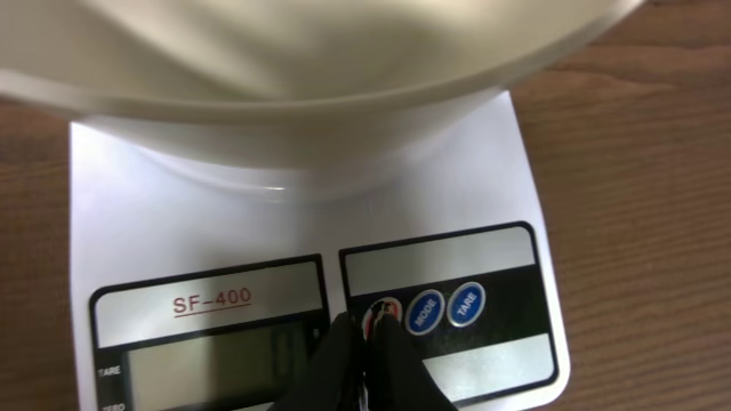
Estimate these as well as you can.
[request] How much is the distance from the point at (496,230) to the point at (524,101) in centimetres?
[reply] 7.1 cm
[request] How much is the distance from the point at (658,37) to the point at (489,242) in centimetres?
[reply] 15.3 cm
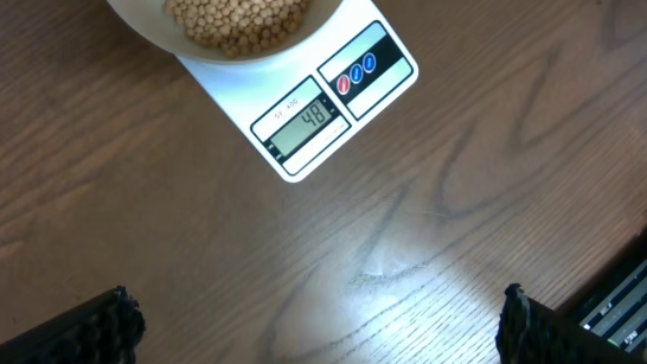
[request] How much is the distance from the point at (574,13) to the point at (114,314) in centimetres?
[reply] 43.8 cm
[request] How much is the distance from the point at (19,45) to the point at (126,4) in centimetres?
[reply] 14.6 cm
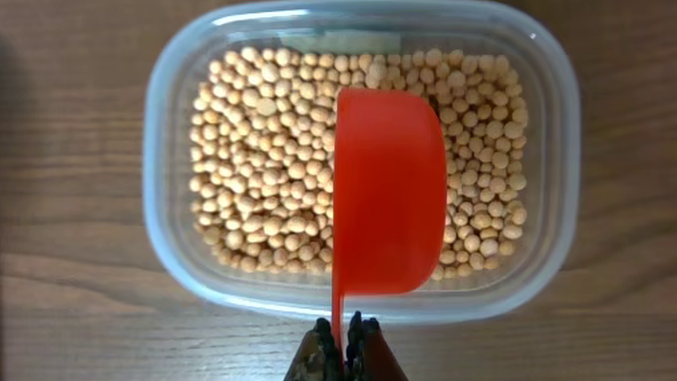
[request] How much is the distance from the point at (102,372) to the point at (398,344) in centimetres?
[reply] 16.9 cm
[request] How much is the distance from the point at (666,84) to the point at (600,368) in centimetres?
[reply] 14.8 cm
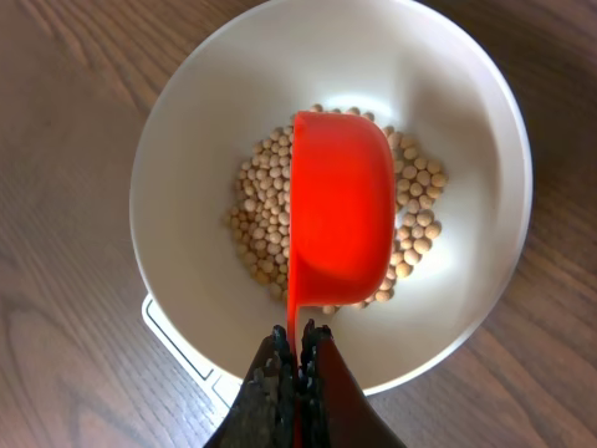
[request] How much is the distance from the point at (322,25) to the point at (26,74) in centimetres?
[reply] 33.9 cm
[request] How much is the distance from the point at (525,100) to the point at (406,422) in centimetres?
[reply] 19.8 cm
